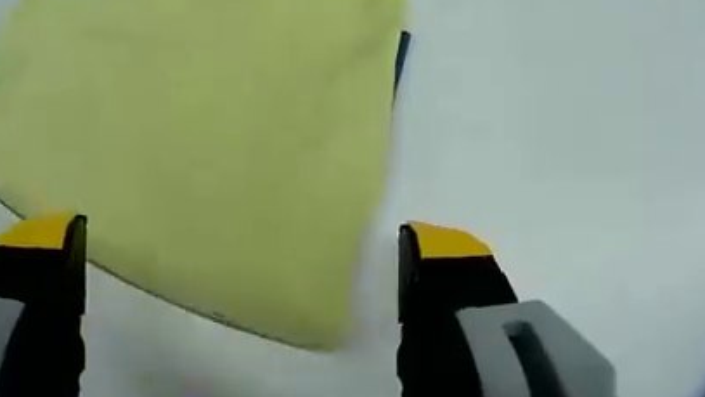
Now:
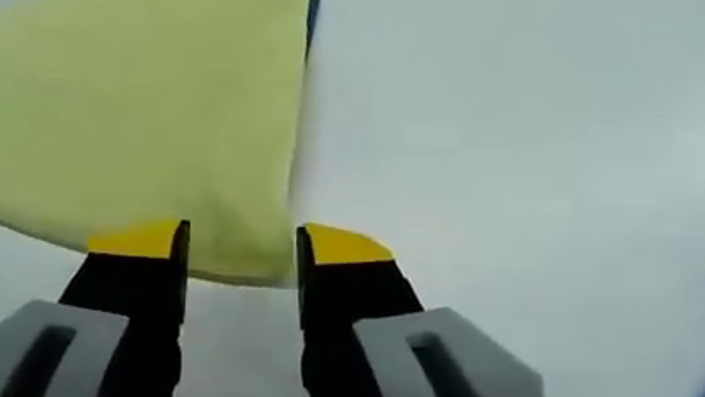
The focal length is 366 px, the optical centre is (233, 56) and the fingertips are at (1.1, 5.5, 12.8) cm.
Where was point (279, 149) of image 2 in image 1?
[359, 203]
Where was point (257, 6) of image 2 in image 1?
[340, 35]
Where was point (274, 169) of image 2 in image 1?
[350, 224]
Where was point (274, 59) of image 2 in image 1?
[358, 99]
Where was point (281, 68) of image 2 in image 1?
[365, 110]
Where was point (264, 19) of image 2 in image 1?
[349, 52]
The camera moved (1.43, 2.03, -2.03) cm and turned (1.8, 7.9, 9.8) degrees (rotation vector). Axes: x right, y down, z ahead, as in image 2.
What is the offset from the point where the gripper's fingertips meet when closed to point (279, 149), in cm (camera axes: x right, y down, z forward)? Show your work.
In image 1: (359, 203)
Lens distortion: too large to triangulate
Estimated depth ≈ 15.0 cm
Right of the camera = (x - centre x) * depth / focal length = (279 - 233) * 15.0 / 366 = 1.9 cm
Down from the camera = (y - centre y) * depth / focal length = (149 - 56) * 15.0 / 366 = 3.8 cm
Offset = (right, down, depth) - fingertips = (1.9, 3.8, 15.0) - (1.1, 5.5, 12.8) = (0.8, -1.7, 2.2) cm
Would the fingertips close on that exact spot? no
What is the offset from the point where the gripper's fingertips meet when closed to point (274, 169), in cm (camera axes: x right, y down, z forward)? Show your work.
In image 1: (350, 224)
Lens distortion: too large to triangulate
Estimated depth ≈ 14.6 cm
Right of the camera ≈ 1.7 cm
Down from the camera ≈ 4.7 cm
Offset = (right, down, depth) - fingertips = (1.7, 4.7, 14.6) - (1.1, 5.5, 12.8) = (0.6, -0.8, 1.8) cm
Would the fingertips close on that exact spot? no
